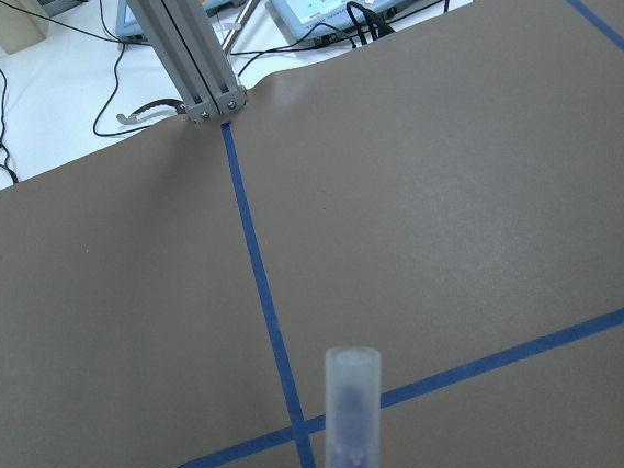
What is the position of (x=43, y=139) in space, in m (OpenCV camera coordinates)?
(-0.458, -0.161, 0.862)

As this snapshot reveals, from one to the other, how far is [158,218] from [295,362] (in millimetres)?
228

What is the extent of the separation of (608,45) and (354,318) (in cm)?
36.8

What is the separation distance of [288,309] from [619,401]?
0.24 metres

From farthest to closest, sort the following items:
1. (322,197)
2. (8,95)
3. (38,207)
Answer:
(8,95) > (38,207) > (322,197)

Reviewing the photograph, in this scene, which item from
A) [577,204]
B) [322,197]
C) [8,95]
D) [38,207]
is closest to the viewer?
[577,204]

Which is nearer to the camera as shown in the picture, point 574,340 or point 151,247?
point 574,340

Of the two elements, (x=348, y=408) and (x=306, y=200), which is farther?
(x=306, y=200)

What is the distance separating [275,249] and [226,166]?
13.2cm

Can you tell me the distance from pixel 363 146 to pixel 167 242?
8.51 inches

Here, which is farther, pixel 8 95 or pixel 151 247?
pixel 8 95

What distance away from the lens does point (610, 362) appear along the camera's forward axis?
33.1 cm

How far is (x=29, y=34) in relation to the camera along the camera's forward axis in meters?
1.05

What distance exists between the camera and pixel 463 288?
38.8 cm

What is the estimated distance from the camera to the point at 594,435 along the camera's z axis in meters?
0.31

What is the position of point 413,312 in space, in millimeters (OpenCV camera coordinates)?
(78, 61, 388)

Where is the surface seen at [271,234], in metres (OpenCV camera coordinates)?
(-0.038, 0.000, 0.470)

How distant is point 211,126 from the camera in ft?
1.91

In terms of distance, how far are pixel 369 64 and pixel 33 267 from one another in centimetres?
42.5

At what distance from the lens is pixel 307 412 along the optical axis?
364 millimetres

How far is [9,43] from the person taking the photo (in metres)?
1.05

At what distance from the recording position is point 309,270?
0.43 meters

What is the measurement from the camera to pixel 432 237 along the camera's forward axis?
42.2 centimetres
